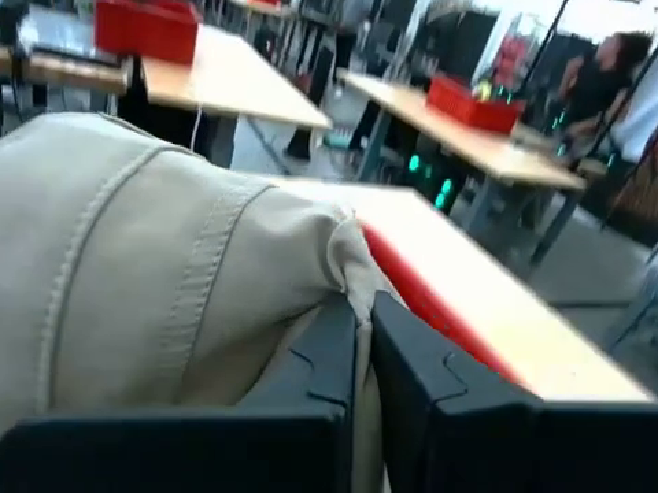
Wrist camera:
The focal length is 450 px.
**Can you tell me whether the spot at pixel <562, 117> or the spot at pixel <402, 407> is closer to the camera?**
spot at pixel <402, 407>

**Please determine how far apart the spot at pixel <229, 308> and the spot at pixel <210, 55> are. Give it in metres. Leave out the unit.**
2.57

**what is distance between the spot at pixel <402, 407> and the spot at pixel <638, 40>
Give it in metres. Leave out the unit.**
3.99

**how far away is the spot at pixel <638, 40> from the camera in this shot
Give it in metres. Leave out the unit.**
3.12

